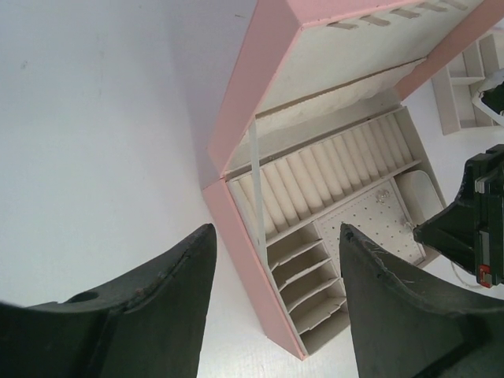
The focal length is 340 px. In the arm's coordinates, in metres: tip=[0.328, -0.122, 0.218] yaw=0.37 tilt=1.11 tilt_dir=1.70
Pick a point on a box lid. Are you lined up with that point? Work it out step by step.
Box lid: at (331, 53)
Where the gripper would land if lowered straight down: (189, 241)
Gap right in the picture ≈ 0.048 m
Gap up in the picture ≈ 0.110 m
Picture right, in the arm's axes = (cos(yaw), sin(yaw)) = (cos(0.37), sin(0.37)) = (0.932, 0.362)
Picture up, in the arm's axes = (-sin(yaw), cos(yaw)) = (-0.362, 0.932)
Move = gap right · picture right + gap up · picture up = 0.048 · (0.932, 0.362) + 0.110 · (-0.362, 0.932) = (0.005, 0.120) m
New position = tip + move = (0.328, -0.122) + (0.005, 0.120) = (0.333, -0.002) m
Distance to move = √(0.005² + 0.120²) = 0.120 m
Lined up (within 0.02 m)? 0.120 ≥ 0.02, so no
